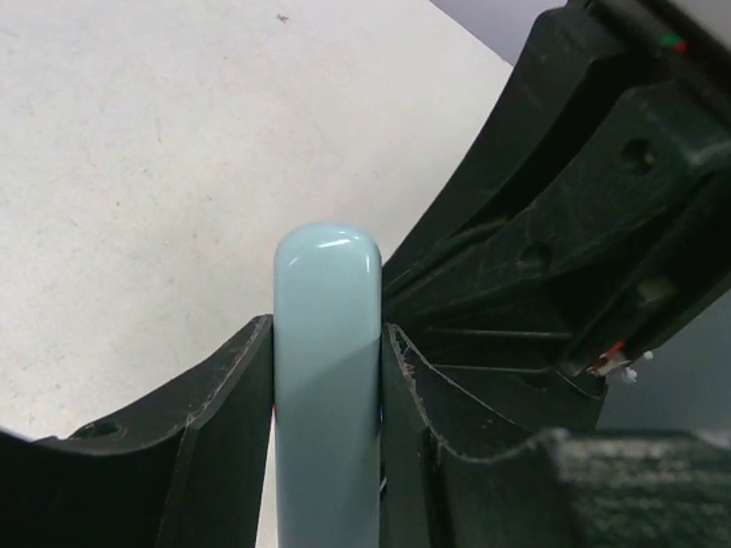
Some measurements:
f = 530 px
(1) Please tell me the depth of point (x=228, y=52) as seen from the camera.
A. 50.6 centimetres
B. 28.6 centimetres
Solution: A. 50.6 centimetres
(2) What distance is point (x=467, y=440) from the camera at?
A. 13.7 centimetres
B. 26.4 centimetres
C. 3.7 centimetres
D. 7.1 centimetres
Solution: D. 7.1 centimetres
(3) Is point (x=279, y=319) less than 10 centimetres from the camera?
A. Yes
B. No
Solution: B. No
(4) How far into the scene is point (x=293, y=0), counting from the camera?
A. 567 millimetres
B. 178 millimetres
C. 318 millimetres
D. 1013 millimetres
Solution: A. 567 millimetres
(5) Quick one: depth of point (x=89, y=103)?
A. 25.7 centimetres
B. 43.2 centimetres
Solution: B. 43.2 centimetres
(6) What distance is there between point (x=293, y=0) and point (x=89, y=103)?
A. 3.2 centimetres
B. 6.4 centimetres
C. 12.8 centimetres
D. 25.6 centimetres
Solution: D. 25.6 centimetres
